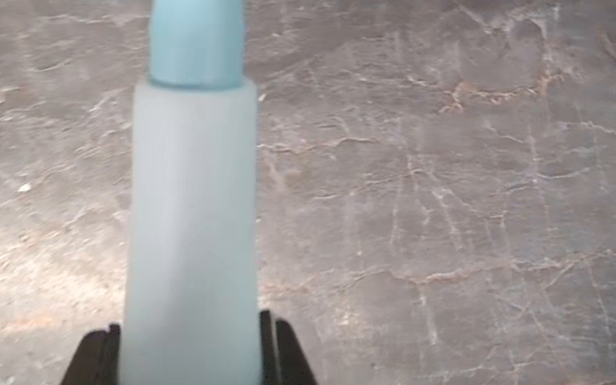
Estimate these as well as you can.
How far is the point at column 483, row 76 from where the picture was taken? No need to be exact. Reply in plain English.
The depth of the point at column 483, row 76 is 22 cm.
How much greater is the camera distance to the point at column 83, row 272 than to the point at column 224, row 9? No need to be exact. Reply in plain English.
Relative to the camera, the point at column 83, row 272 is deeper than the point at column 224, row 9 by 16 cm.
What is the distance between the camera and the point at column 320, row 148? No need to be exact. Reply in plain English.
The camera sees the point at column 320, row 148 at a depth of 22 cm.
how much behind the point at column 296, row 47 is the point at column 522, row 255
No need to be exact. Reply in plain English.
The difference in camera distance, the point at column 522, row 255 minus the point at column 296, row 47, is 3 cm.
